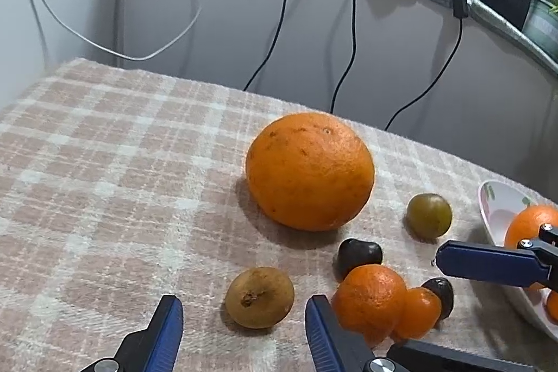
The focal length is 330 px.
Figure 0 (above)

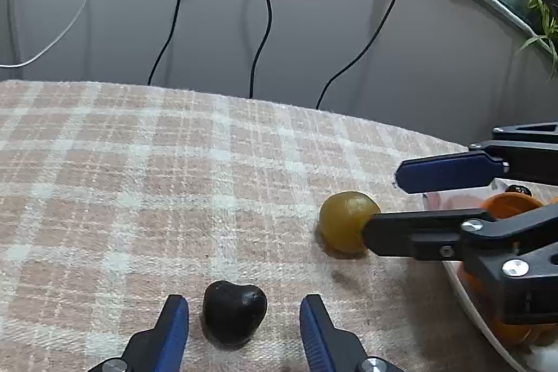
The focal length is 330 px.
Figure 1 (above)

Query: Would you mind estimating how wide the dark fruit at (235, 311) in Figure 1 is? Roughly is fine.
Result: 23 mm.
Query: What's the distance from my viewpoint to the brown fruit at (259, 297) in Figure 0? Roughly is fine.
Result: 132 mm.
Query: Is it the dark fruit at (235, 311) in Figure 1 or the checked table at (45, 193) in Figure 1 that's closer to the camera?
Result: The dark fruit.
